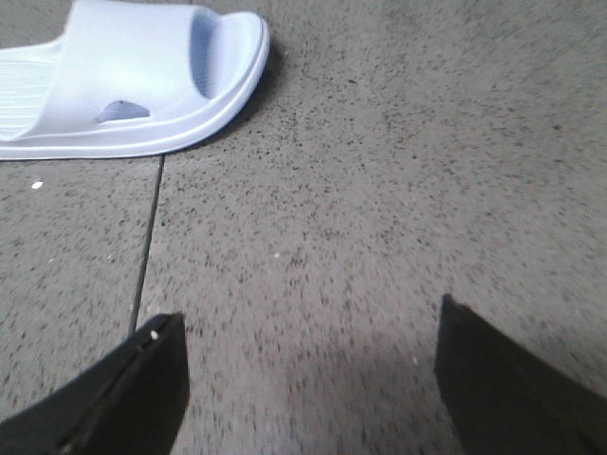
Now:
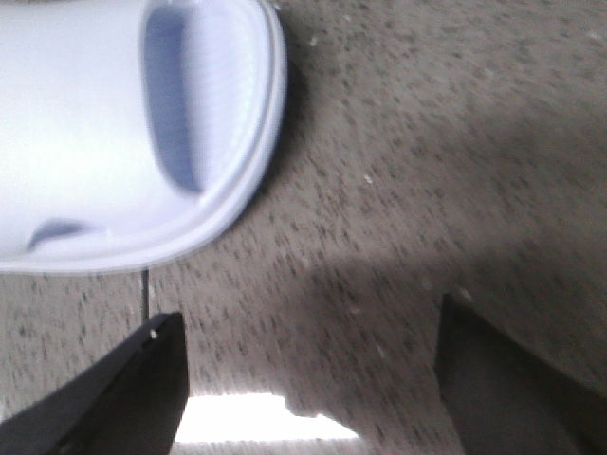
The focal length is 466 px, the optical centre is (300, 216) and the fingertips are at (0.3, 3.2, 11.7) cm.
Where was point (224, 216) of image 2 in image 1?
[222, 115]
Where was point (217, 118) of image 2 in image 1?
[225, 65]
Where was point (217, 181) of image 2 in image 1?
[222, 91]
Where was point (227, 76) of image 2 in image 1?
[234, 47]
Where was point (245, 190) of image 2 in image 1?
[237, 101]
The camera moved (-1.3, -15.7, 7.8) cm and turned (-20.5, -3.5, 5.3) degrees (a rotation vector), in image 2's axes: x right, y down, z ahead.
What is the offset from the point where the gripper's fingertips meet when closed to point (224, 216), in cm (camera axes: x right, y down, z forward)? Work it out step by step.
In image 1: (222, 115)
Lens distortion: small
With the camera's turn undone = (222, 115) rotated by (20.5, 3.5, -5.3) degrees = (223, -73)
Disparity in y = -73 - 216 = -289 px
Pixels from centre = -73 - 216 = -289 px
Depth = (focal length * move down - pixels from centre * move ahead) / disparity = (466 * (-15.7) - (-289) * 7.8) / (-289) = (-7316.2 - (-2254.2)) / (-289) = -5062 / (-289) = 17.5 cm
Right of the camera = (x - centre x) * depth / focal length = (224 - 300) * 17.5 / 466 = -2.9 cm
Down from the camera = (y - centre y) * depth / focal length = (216 - 216) * 17.5 / 466 = 0.0 cm
From the fingertips = (right, down, depth) - fingertips = (-2.9, 0.0, 17.5) - (0.3, 3.2, 11.7) = (-3.2, -3.2, 5.8) cm
Between the fingers? no
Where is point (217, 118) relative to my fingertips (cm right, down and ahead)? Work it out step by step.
In image 1: (225, 65)
Lens distortion: small
With the camera's turn undone = (225, 65) rotated by (20.5, 3.5, -5.3) degrees = (217, -142)
Disparity in y = -142 - 118 = -260 px
Pixels from centre = -142 - 216 = -358 px
Depth = (focal length * move down - pixels from centre * move ahead) / disparity = (466 * (-15.7) - (-358) * 7.8) / (-260) = (-7316.2 - (-2792.4)) / (-260) = -4523.8 / (-260) = 17.4 cm
Right of the camera = (x - centre x) * depth / focal length = (217 - 300) * 17.4 / 466 = -3.1 cm
Down from the camera = (y - centre y) * depth / focal length = (118 - 216) * 17.4 / 466 = -3.7 cm
From the fingertips = (right, down, depth) - fingertips = (-3.1, -3.7, 17.4) - (0.3, 3.2, 11.7) = (-3.4, -6.9, 5.7) cm
Between the fingers? no
